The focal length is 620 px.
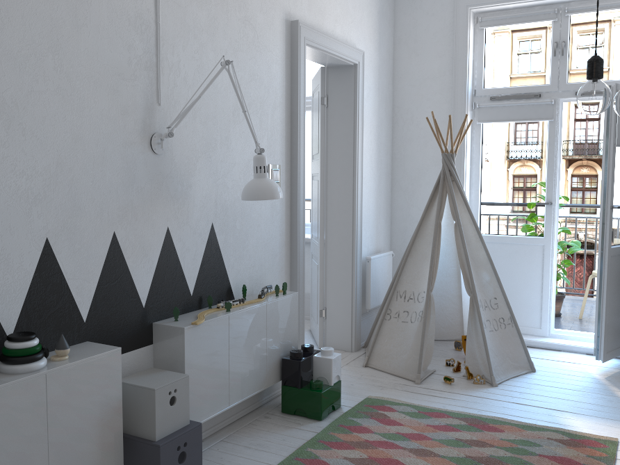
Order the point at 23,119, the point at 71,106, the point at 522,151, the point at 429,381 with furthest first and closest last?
1. the point at 522,151
2. the point at 429,381
3. the point at 71,106
4. the point at 23,119

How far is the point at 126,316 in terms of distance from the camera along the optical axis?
2536 mm

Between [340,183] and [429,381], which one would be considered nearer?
[429,381]

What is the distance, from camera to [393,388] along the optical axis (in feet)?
12.2

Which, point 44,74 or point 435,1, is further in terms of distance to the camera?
point 435,1

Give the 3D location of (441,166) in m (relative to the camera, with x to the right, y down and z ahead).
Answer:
(1.04, -0.53, 4.91)

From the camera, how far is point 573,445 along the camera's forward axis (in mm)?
2890

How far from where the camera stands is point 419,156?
499 cm

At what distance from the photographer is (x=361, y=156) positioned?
14.5 feet

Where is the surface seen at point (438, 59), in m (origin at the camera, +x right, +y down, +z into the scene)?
(1.01, -1.36, 4.86)

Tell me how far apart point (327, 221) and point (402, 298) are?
80 cm

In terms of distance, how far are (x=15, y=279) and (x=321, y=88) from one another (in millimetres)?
2840

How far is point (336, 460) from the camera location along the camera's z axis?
273cm

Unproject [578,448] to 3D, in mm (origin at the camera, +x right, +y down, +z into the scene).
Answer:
(1250, 1006, 2862)

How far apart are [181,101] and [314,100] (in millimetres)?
2172

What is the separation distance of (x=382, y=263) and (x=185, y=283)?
87.5 inches

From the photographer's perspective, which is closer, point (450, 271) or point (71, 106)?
point (71, 106)

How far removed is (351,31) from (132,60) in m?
2.19

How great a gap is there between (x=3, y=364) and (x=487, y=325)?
2.92 m

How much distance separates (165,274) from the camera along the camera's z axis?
8.96 feet

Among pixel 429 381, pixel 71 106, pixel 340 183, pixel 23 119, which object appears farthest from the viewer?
pixel 340 183

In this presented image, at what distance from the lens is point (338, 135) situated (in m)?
4.41

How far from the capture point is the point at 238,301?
3.04 metres
